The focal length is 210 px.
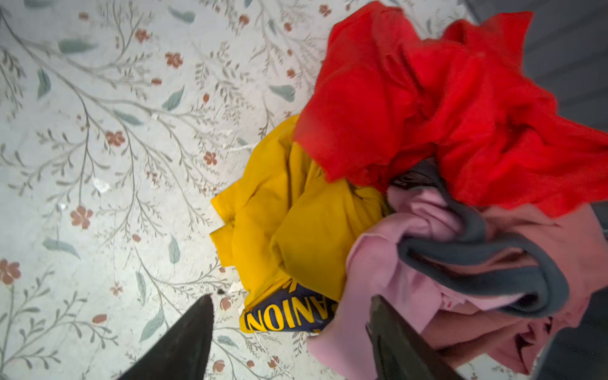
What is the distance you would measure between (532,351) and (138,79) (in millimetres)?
617

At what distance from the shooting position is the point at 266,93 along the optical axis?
9.87 inches

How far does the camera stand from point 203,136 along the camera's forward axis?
22.8 centimetres

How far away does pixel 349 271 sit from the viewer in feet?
0.52

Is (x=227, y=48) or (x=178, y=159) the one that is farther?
(x=227, y=48)

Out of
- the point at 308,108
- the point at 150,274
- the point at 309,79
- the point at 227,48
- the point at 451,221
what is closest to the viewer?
the point at 451,221

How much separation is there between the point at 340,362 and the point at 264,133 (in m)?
0.21

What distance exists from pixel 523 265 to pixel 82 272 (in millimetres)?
339

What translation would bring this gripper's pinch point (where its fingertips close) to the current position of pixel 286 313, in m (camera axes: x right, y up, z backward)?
(-0.005, -0.055, -0.092)

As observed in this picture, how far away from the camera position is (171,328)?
71 mm

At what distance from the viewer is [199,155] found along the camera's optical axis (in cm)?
22.5

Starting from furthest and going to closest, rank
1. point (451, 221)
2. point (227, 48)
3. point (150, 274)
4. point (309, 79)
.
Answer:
point (309, 79) → point (227, 48) → point (150, 274) → point (451, 221)

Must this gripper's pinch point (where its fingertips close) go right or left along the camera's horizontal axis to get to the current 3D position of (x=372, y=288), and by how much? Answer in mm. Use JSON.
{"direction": "right", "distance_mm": 57}

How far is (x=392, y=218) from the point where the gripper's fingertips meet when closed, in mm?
104

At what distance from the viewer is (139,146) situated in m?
0.21

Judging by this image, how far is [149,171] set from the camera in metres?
0.21

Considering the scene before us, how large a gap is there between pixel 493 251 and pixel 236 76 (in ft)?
0.88

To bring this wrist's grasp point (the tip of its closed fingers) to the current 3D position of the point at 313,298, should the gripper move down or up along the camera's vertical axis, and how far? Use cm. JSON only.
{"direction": "down", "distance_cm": 4.5}

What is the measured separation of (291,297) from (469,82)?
207mm

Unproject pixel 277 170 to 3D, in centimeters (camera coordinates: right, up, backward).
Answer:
(-1.5, 1.3, -19.9)

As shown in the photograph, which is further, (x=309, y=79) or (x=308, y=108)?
(x=309, y=79)

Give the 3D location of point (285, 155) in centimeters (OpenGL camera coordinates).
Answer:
(-0.8, 2.7, -20.4)

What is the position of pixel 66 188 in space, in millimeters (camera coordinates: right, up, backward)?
(-205, -3, -192)

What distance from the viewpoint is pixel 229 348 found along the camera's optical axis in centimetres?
21.9

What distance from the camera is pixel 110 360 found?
19.2 centimetres

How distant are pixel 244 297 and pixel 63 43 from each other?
0.29 metres

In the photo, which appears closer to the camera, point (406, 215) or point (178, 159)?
point (406, 215)
